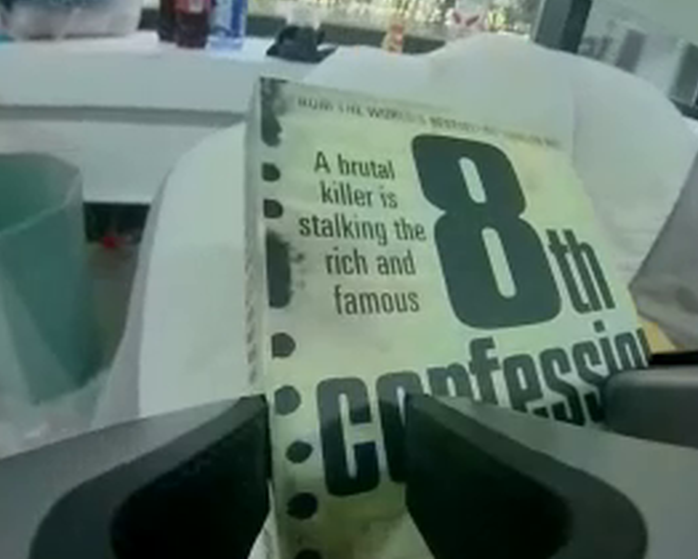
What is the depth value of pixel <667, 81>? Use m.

Looks like 1.218 m.

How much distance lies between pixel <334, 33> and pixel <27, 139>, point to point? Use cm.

The distance is about 64.7 cm.

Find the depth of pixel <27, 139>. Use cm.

Somewhere near 60.0 cm.

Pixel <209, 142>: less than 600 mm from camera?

yep

